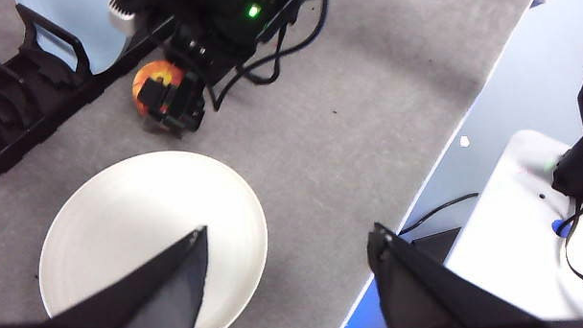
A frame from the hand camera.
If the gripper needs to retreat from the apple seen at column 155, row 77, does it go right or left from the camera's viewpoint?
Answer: right
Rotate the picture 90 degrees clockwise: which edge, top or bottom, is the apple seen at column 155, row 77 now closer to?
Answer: top
